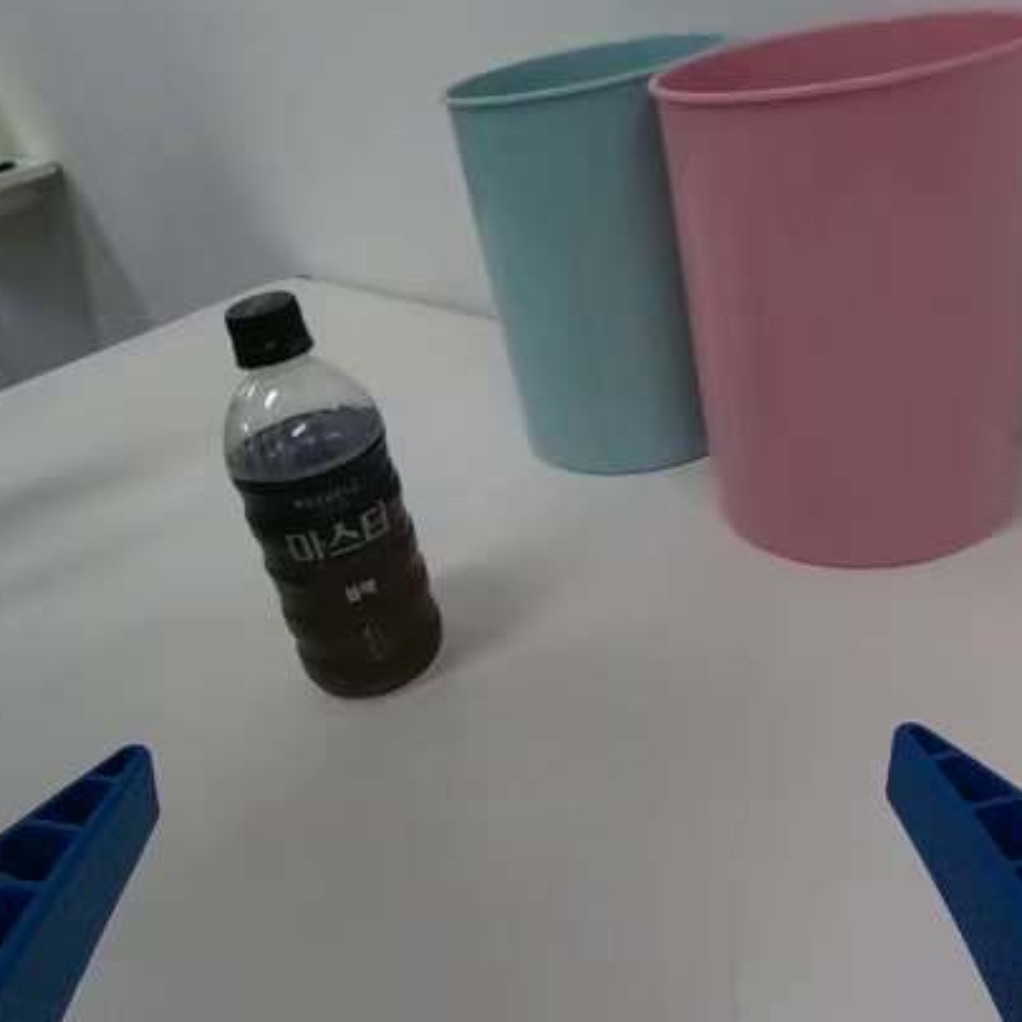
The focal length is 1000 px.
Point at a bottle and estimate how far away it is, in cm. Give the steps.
Pixel: (339, 516)
Edge pixels: (254, 292), (387, 692)
Span in the image = sqrt((387 - 254)**2 + (692 - 292)**2) = 422 px
Real span ~ 18.6 cm
Depth = focal length * real span / span in the image = 1000 * 18.6 / 422 = 44.1 cm
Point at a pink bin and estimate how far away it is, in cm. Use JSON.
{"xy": [861, 288], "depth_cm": 40.4}
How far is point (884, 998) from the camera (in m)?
0.289
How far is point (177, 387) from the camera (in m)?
0.884
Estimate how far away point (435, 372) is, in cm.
79.4
